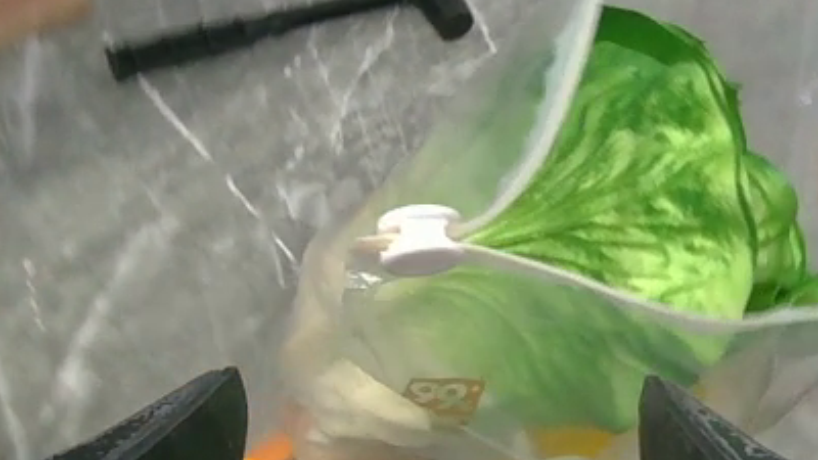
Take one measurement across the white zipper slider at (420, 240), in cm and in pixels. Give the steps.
True size ≈ 1.6 cm
Edges: (418, 205), (422, 274)
Size in pixels = √((422 - 418)² + (274 - 205)²) = 69 px
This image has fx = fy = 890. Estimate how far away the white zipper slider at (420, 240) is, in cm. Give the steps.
Distance = focal length · true size / size in pixels = 890 · 1.6 / 69 = 20.6 cm
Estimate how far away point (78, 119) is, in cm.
44.3
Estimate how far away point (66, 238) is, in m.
0.409
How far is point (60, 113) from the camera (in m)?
0.443
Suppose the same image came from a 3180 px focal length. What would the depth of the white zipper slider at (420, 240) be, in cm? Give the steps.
Distance = focal length · true size / size in pixels = 3180 · 1.6 / 69 = 73.7 cm
